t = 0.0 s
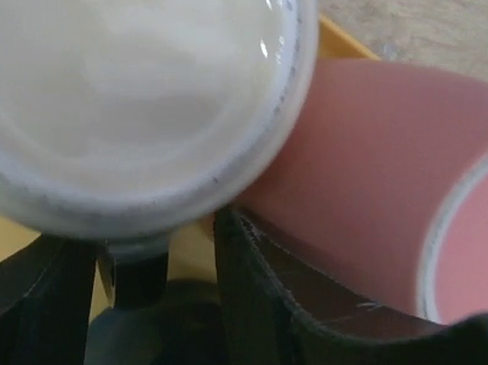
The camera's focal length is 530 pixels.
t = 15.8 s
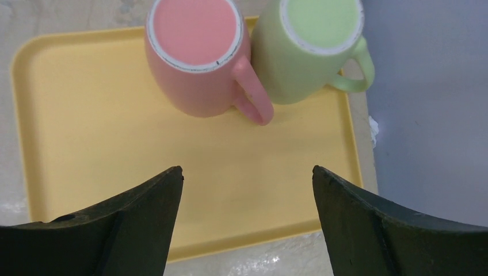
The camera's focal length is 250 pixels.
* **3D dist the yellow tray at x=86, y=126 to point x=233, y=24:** 17.4 cm
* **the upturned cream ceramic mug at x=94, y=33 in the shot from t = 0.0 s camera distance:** 8.5 cm
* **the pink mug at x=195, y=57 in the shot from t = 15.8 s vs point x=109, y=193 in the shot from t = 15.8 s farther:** point x=109, y=193 in the shot from t = 15.8 s
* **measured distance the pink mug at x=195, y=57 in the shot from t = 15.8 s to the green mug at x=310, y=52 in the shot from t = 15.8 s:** 7.2 cm
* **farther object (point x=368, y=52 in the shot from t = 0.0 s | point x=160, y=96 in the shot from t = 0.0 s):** point x=368, y=52 in the shot from t = 0.0 s
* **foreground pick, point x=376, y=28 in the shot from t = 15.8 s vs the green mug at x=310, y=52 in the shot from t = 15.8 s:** the green mug at x=310, y=52 in the shot from t = 15.8 s
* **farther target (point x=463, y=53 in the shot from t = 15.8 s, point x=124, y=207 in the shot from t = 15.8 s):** point x=463, y=53 in the shot from t = 15.8 s
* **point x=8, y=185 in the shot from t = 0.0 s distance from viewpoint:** 8.5 cm
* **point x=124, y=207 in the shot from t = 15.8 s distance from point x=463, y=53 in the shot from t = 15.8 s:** 26.8 cm
